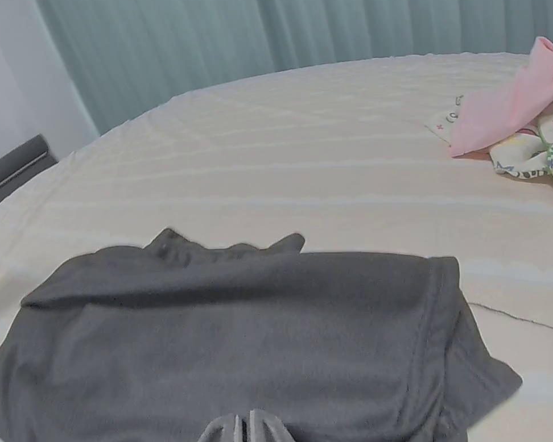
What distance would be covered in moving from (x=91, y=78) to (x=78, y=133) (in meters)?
0.473

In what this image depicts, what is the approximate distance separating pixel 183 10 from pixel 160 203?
5.515 feet

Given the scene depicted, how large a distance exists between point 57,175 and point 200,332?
844 millimetres

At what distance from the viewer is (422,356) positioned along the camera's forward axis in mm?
109

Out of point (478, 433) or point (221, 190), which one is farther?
point (221, 190)

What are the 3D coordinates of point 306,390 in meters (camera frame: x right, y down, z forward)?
(0.013, 0.064, 0.101)

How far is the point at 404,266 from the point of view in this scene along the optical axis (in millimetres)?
129

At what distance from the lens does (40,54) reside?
67.93 inches

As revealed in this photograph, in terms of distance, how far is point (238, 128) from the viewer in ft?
1.827

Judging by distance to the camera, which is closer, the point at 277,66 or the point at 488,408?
the point at 488,408

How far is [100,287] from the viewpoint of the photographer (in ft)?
0.502

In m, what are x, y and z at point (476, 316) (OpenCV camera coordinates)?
(0.115, 0.050, 0.147)

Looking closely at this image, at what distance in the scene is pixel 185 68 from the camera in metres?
1.705

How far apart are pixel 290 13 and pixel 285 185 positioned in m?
1.439

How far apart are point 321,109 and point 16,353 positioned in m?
0.559

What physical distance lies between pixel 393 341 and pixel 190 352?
0.091 metres

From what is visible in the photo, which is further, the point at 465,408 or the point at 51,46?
the point at 51,46

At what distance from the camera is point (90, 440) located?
88 mm

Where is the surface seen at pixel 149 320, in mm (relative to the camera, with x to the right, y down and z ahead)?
(-67, 52, 140)

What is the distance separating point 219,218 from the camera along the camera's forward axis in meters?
0.291

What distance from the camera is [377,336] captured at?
11.8 cm

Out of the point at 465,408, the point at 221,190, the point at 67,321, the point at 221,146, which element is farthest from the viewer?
the point at 221,146

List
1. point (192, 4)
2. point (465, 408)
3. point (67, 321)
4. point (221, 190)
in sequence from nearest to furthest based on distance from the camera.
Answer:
1. point (465, 408)
2. point (67, 321)
3. point (221, 190)
4. point (192, 4)
